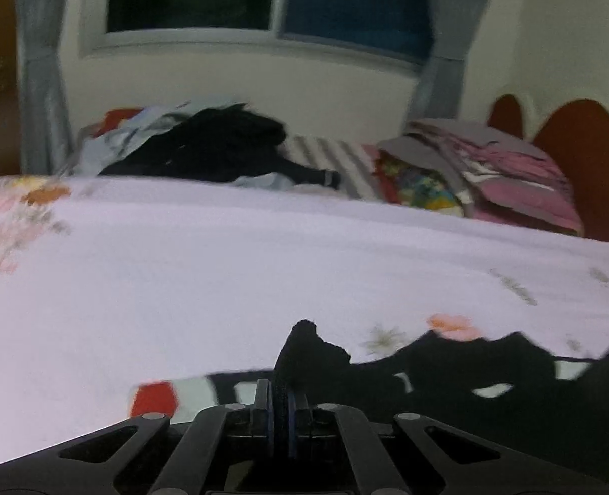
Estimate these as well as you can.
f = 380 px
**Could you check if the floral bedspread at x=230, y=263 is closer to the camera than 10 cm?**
No.

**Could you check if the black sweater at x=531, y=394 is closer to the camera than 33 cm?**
Yes.

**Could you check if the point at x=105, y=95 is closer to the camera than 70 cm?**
No.

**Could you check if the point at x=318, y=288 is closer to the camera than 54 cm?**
Yes.

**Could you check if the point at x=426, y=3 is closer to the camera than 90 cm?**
No.

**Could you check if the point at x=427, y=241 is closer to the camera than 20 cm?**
No.

